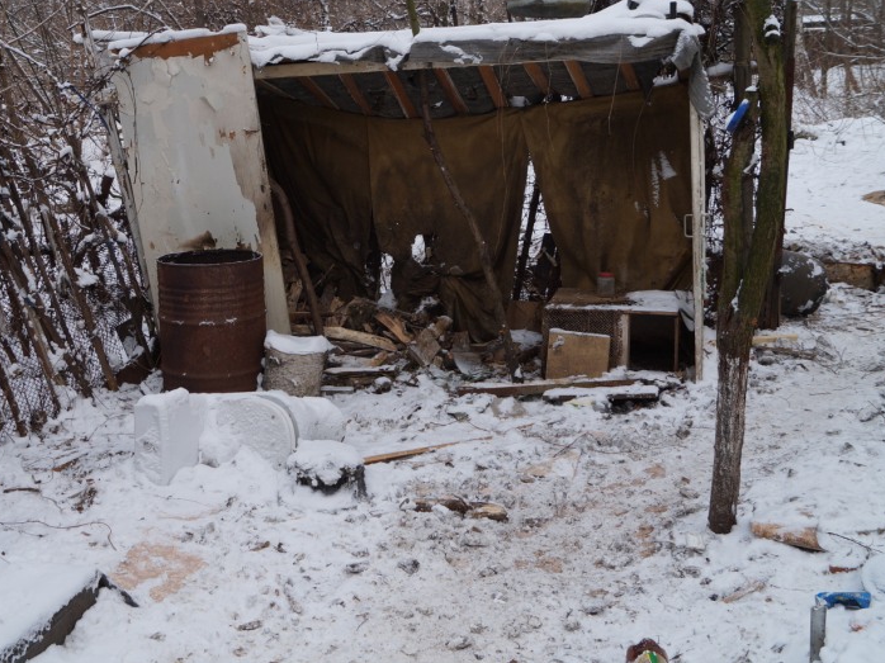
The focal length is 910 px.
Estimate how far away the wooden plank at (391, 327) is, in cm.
794.1
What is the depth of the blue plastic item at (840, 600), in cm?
345.7
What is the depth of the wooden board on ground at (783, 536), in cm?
415.6
